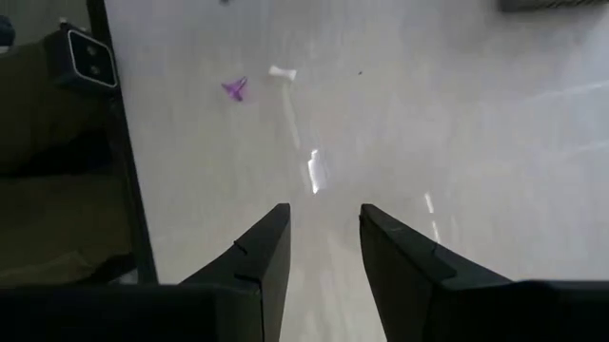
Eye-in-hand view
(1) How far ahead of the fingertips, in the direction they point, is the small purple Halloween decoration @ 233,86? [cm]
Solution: roughly 19.5cm
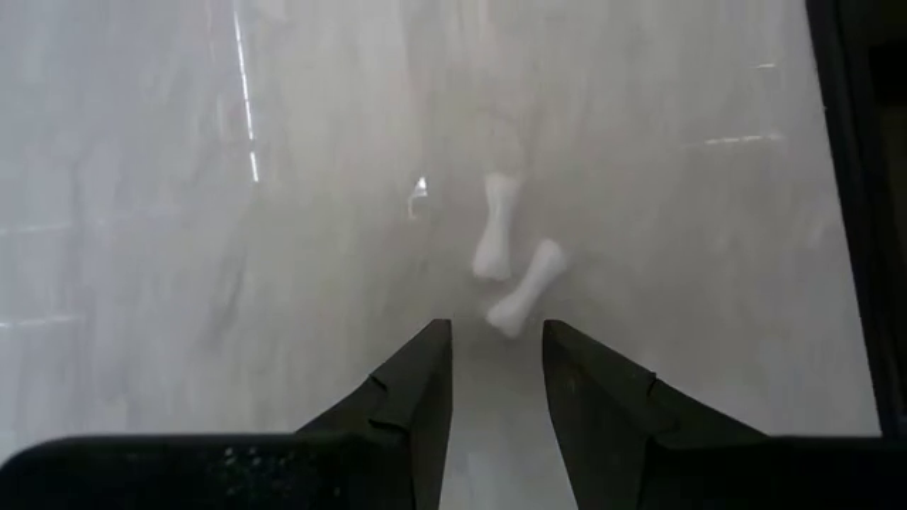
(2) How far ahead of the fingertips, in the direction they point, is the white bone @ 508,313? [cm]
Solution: roughly 0.7cm
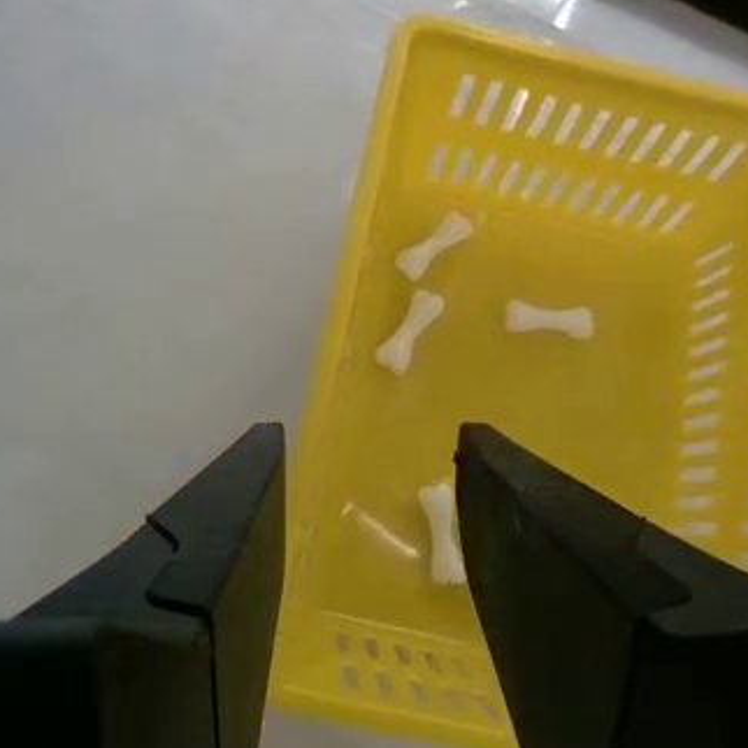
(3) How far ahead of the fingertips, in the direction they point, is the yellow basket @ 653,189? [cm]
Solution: roughly 11.1cm
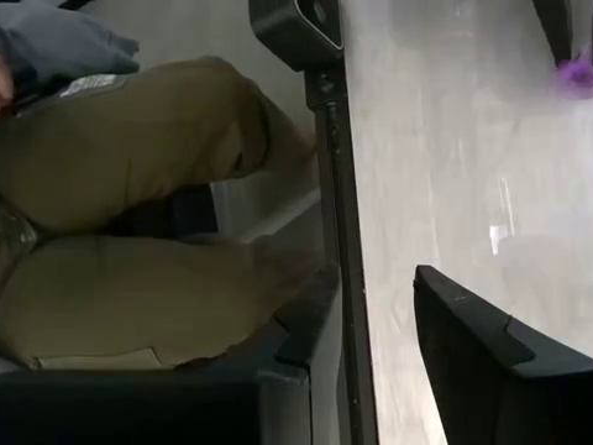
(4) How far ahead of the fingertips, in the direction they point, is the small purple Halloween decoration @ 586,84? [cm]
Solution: roughly 8.0cm
